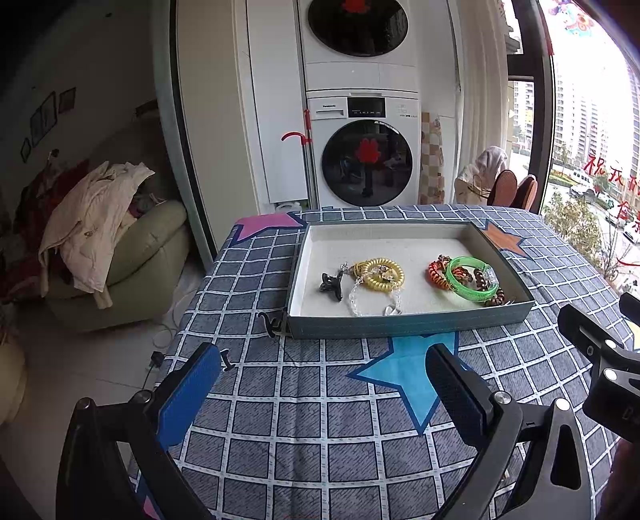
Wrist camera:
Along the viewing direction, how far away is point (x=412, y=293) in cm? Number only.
29.4
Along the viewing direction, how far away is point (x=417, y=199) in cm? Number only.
135.0
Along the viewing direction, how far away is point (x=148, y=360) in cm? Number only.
84.3
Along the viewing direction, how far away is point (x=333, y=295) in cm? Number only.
30.3
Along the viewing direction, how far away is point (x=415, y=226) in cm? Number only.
38.9
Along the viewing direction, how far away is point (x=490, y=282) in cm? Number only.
25.9
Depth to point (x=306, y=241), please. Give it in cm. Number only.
37.2
